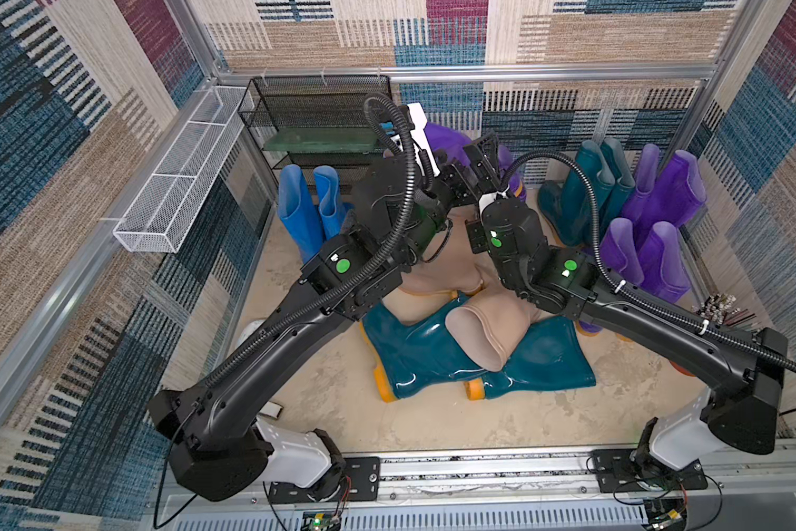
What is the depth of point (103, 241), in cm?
61.8
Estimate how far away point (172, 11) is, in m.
0.820
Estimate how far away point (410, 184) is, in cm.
33.2
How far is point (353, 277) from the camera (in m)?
0.407
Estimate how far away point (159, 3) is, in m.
0.787
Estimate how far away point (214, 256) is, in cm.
95.5
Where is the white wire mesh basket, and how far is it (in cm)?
(159, 215), 71.9 cm
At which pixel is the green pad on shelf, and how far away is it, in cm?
(284, 140), 99.7 cm
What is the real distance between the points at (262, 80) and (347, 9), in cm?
26.9
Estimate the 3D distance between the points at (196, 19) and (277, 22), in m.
0.167
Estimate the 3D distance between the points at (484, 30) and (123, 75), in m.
0.701
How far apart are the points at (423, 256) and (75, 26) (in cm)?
65.4
